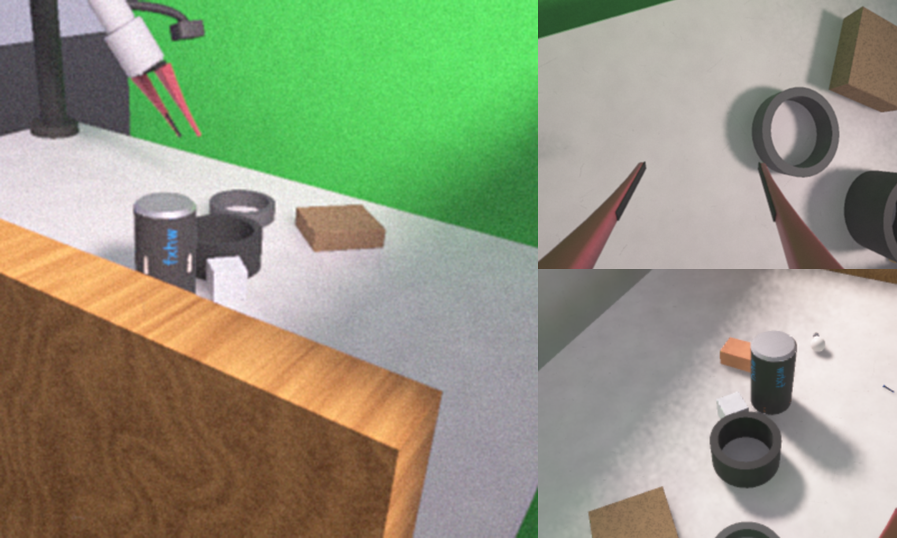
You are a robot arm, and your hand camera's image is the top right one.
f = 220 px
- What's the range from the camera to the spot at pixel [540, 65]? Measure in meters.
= 0.187
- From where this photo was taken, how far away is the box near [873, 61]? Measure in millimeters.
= 263
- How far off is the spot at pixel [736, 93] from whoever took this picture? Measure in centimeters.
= 24.0
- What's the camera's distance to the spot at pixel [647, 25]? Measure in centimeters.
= 21.5
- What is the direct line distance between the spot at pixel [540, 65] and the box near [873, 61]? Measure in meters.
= 0.343
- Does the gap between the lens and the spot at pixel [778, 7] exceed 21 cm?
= Yes.
